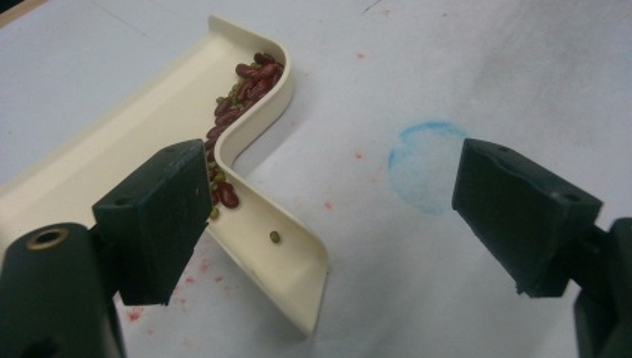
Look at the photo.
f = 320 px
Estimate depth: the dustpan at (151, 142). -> Depth: 18.4 cm.
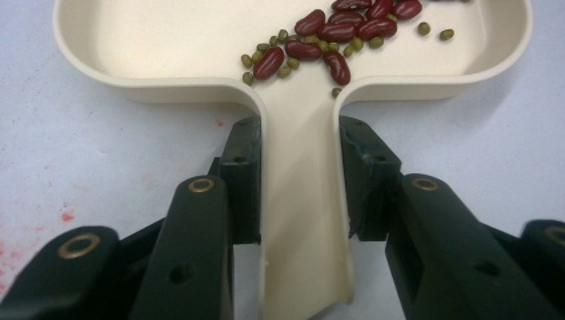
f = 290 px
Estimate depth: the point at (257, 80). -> Depth: 10.9 cm.
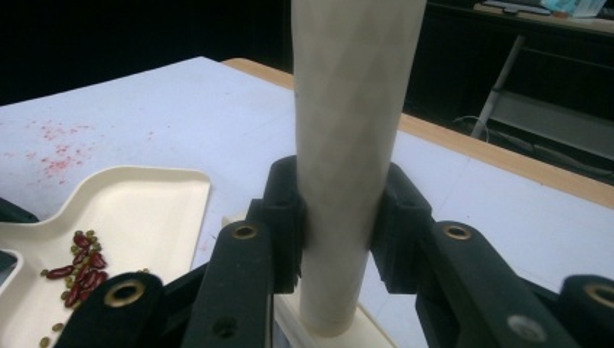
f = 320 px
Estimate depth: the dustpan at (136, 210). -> Depth: 27.9 cm.
